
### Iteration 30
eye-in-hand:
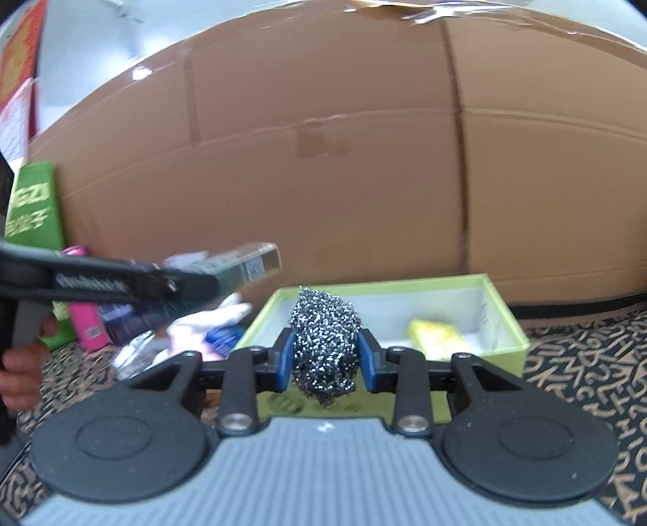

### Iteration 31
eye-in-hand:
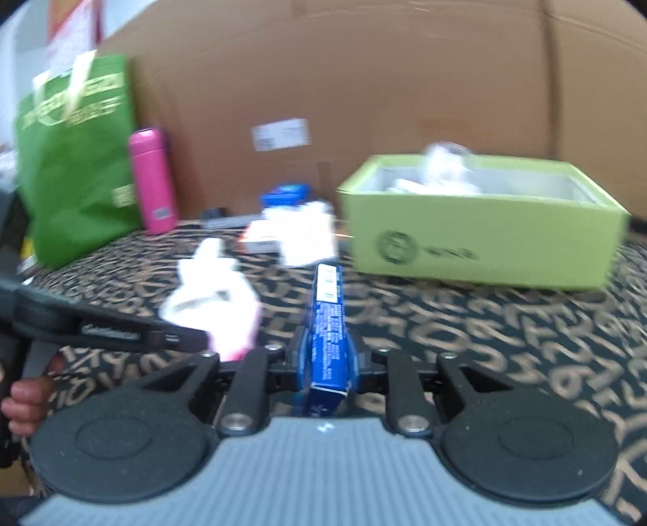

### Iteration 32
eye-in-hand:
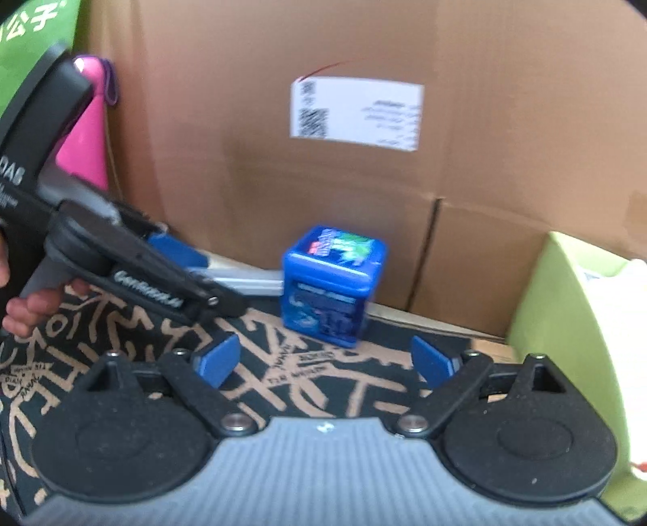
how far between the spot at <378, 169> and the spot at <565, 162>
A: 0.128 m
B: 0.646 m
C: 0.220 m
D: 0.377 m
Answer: A
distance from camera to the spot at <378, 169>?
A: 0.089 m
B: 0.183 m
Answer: B
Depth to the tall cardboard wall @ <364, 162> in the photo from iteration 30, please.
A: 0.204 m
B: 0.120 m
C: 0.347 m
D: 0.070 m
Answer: C
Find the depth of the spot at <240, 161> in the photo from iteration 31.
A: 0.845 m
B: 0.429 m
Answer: B
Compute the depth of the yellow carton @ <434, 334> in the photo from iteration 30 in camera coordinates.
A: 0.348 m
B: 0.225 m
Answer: A
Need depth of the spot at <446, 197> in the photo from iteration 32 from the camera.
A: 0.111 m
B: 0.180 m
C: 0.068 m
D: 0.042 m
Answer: B
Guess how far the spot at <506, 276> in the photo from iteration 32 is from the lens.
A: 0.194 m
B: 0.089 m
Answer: A
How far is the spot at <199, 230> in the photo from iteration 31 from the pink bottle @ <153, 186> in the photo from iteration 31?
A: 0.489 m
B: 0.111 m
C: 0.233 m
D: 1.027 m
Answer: B
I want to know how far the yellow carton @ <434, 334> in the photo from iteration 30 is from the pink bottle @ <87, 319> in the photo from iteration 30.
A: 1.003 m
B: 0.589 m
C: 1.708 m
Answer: B
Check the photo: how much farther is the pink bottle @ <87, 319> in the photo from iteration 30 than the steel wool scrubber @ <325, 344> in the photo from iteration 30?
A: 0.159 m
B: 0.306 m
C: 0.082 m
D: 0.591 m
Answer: B
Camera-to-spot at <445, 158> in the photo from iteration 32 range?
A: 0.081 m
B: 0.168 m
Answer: B
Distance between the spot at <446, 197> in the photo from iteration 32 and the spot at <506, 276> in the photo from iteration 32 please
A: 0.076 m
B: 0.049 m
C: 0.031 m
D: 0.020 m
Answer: A
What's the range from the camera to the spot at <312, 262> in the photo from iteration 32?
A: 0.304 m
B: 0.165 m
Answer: B
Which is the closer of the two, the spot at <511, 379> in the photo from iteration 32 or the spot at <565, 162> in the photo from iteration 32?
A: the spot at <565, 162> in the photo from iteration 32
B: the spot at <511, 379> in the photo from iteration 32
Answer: B
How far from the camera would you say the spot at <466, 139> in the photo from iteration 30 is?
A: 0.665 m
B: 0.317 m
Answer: B
